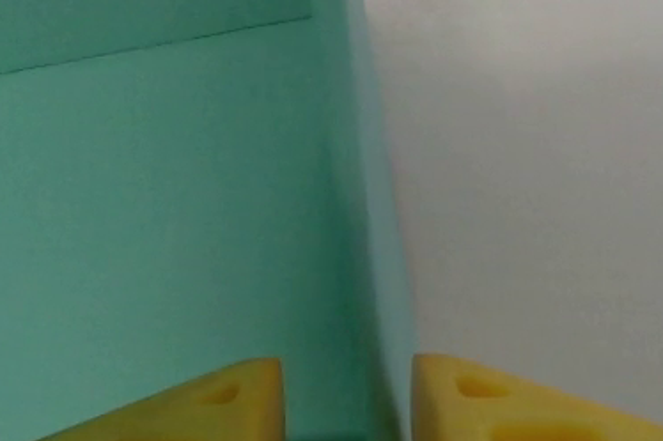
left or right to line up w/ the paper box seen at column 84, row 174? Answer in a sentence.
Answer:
The paper box seen at column 84, row 174 is positioned to the gripper's left.
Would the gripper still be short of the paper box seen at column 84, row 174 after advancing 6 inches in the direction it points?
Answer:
nope
